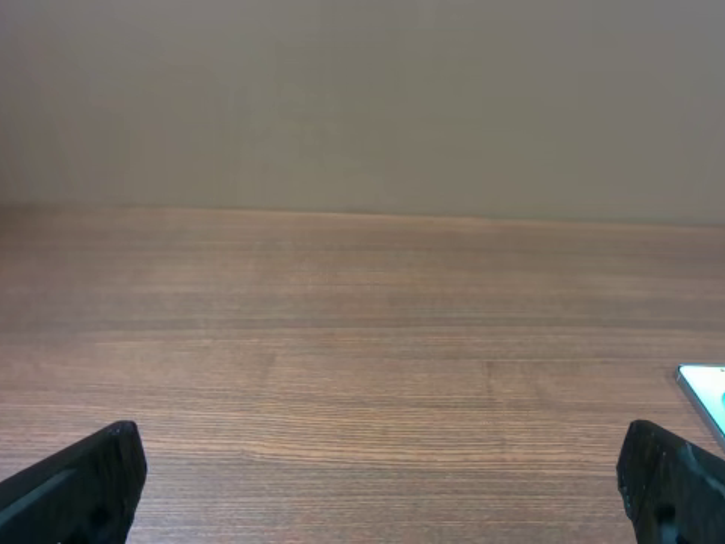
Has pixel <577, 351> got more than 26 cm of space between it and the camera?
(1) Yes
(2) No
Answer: 1
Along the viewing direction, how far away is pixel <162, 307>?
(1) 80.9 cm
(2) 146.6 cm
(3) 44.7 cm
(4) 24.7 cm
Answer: 3
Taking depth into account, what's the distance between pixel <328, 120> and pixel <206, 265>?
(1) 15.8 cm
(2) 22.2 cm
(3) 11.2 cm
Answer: 2
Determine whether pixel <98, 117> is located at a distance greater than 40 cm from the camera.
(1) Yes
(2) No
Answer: 1
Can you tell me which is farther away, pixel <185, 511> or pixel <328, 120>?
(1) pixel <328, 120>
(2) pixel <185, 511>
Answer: 1
